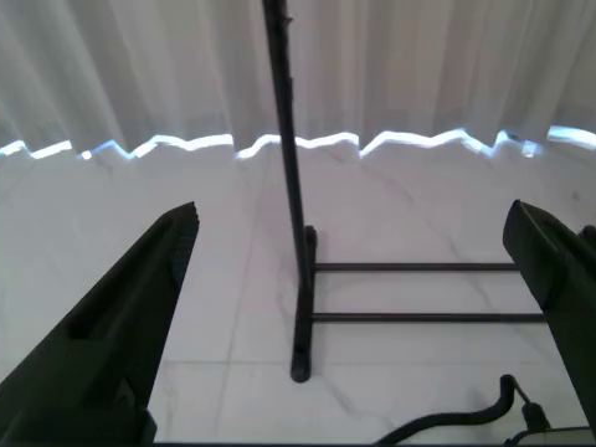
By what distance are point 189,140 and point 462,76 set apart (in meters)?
0.935

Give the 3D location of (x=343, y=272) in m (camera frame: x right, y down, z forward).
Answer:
(0.112, 0.120, 0.982)

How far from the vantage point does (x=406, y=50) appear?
46.41 inches

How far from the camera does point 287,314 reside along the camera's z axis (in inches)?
35.75

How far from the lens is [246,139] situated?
54.17 inches

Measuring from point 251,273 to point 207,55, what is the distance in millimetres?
689

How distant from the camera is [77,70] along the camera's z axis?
125.8cm

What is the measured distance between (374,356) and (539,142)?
0.958 metres

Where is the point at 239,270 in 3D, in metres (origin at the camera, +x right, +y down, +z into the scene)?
(-0.146, 0.116, 1.015)

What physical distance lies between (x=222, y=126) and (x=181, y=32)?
1.040ft

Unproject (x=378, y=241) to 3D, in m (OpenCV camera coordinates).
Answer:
(0.212, 0.047, 1.052)

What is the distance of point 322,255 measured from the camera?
1032 mm

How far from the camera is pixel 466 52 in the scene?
117.2 centimetres

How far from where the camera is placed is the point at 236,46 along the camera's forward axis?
119.3cm

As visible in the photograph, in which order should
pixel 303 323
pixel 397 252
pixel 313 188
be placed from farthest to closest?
1. pixel 313 188
2. pixel 397 252
3. pixel 303 323

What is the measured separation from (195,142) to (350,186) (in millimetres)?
589

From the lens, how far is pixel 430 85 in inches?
48.33

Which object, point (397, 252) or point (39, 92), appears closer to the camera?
point (397, 252)

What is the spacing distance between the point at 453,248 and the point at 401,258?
0.141 meters

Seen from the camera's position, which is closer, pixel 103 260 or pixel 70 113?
pixel 103 260

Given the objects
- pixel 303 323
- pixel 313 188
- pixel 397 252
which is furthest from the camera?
pixel 313 188

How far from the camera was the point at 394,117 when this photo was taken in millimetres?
1328

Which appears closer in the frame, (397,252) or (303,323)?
(303,323)
